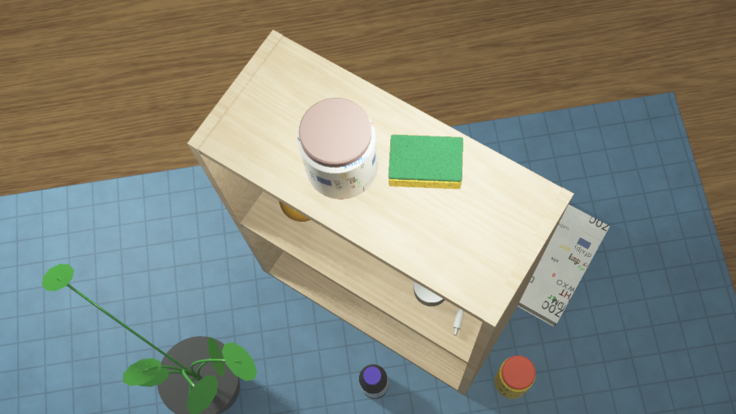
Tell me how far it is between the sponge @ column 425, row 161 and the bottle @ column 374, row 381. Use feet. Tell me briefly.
Just about 1.8 ft.
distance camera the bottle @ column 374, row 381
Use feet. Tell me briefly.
Estimated at 4.8 ft.
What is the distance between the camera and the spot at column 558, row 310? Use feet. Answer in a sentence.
I'd estimate 5.2 ft.
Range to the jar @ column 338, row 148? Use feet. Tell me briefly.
Somewhere near 3.2 ft.
